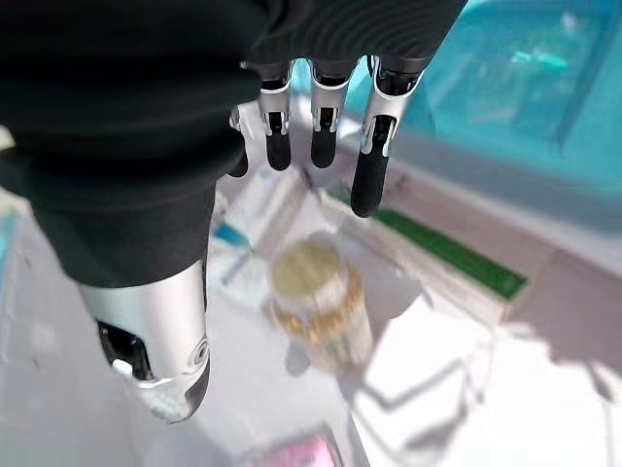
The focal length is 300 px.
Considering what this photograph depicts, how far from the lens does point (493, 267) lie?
0.21 meters

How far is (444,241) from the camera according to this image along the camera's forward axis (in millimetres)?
229

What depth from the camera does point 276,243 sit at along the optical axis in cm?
28.3

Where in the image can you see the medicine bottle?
(317,297)

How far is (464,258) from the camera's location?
21.8 cm

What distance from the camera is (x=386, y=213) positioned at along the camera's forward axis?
0.837 feet
